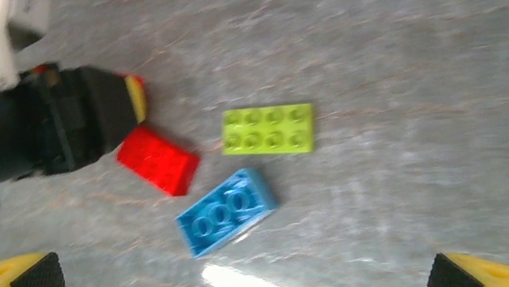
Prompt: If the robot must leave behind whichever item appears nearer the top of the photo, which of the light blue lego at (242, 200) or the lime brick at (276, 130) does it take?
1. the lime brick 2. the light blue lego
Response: 2

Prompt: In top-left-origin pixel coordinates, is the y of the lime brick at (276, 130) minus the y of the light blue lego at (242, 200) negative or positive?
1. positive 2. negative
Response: 2

